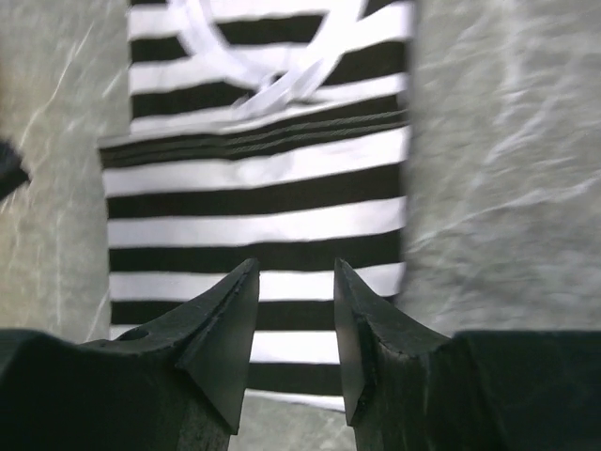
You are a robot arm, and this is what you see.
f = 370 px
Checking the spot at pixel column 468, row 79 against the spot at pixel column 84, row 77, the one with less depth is the spot at pixel column 468, row 79.
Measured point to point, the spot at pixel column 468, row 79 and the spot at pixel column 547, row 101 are 4.4 centimetres apart.
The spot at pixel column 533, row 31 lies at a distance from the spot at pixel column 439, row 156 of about 8.3 centimetres.
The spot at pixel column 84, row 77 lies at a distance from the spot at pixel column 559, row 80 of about 33.1 centimetres.
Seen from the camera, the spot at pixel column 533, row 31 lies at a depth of 20.3 centimetres.
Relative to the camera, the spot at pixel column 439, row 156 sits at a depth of 22.2 centimetres.
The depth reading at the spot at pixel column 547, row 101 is 20.4 centimetres.
